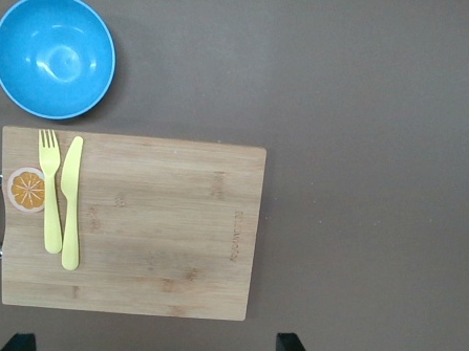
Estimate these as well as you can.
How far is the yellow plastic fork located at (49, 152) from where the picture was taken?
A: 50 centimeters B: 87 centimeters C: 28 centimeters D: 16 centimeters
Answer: A
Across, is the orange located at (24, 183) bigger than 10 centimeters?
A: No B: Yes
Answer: A
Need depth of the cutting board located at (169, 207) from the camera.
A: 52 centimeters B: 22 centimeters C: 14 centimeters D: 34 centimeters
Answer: A
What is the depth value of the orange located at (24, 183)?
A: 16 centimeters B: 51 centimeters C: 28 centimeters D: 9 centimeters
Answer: B
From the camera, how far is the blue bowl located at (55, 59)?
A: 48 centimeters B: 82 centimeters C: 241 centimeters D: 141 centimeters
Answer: A
